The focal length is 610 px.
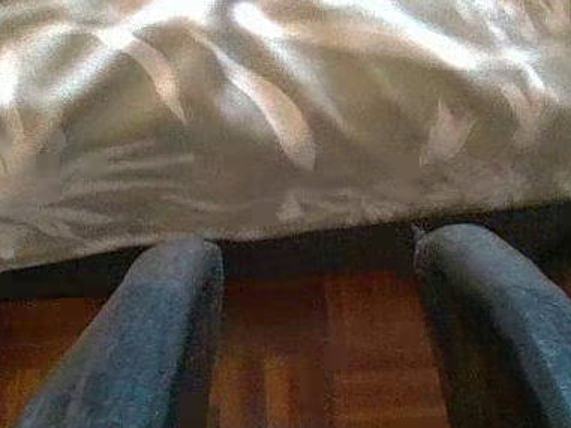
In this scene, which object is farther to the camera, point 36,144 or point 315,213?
point 315,213

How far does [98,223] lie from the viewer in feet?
1.384

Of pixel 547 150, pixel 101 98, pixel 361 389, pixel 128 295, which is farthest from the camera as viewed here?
pixel 361 389

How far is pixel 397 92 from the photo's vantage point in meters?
0.341

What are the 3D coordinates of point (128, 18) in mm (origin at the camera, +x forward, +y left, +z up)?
(311, 81, 101)

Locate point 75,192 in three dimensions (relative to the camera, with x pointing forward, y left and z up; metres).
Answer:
(0.381, 0.133, 0.014)

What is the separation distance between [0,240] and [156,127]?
180 millimetres

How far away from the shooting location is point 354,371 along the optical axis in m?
0.739

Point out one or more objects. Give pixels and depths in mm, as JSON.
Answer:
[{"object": "wooden floor", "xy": [315, 421], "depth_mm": 725}, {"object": "pale bedspread", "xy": [418, 60], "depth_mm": 332}]

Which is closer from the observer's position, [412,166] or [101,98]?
[101,98]

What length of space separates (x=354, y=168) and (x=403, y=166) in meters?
0.033

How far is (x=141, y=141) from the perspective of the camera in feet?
1.129

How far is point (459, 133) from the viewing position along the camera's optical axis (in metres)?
0.364

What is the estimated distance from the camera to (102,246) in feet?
1.492

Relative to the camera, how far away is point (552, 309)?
0.068 meters

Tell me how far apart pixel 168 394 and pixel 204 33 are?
0.279 metres

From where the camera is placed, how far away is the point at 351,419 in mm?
725
